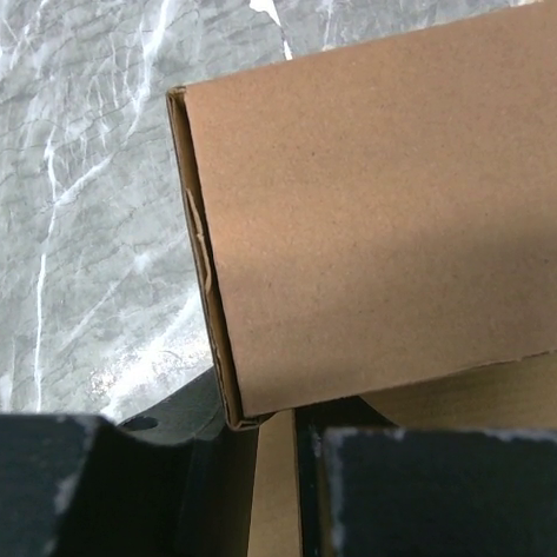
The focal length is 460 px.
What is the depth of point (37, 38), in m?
0.201
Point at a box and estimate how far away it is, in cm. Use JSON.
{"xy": [428, 205], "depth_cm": 7.4}
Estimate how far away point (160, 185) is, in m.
0.187
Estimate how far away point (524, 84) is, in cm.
7.6
